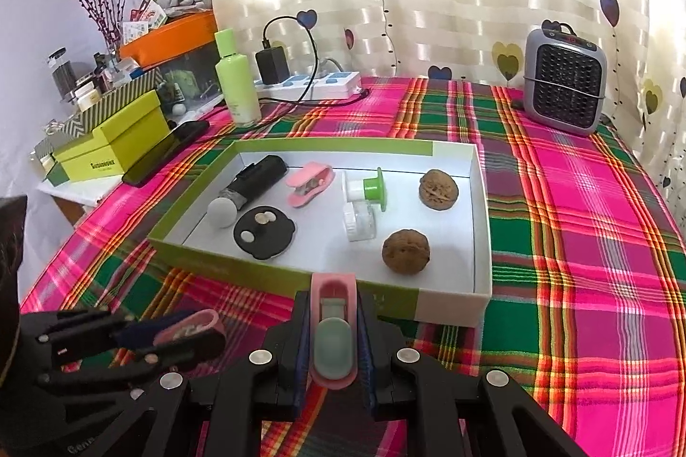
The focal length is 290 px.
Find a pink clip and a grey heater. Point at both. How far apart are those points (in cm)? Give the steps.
Pink clip: pixel (314, 179), depth ≈ 25.1 cm
Grey heater: pixel (563, 105), depth ≈ 26.0 cm
Offset across the image ≈ 33.1 cm
Depth offset = 26.0 - 25.1 = 0.9 cm
Straight-line distance = √(offset across the image² + depth offset²) = √(33.1² + 0.9²) = 33.1 cm
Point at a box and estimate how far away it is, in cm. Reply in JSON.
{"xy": [449, 293], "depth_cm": 13.1}
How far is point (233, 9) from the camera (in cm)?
49.1
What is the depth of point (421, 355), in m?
0.078
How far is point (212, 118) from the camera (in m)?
0.489
